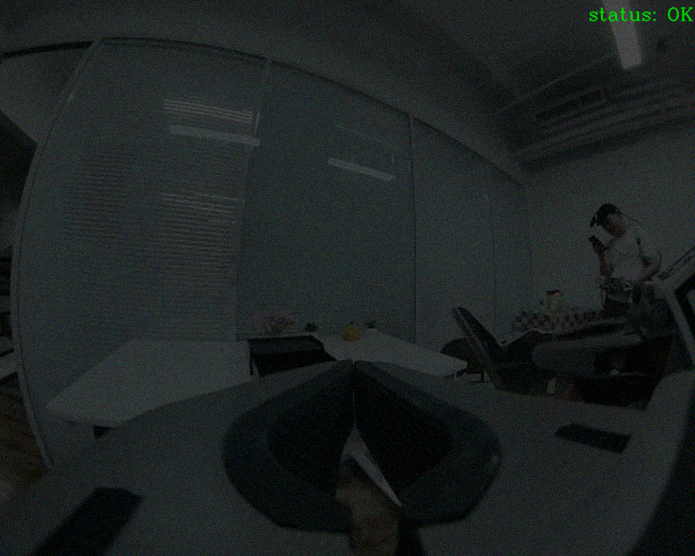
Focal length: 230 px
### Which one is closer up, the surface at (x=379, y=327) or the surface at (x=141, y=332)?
the surface at (x=141, y=332)

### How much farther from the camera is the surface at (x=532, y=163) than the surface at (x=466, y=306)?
0.74m

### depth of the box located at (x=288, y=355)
0.69m

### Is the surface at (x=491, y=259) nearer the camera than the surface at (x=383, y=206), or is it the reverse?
the surface at (x=383, y=206)

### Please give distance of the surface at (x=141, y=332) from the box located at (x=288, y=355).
0.68m

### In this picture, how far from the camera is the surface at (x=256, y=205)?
0.99m

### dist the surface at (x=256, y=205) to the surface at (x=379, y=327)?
0.92m

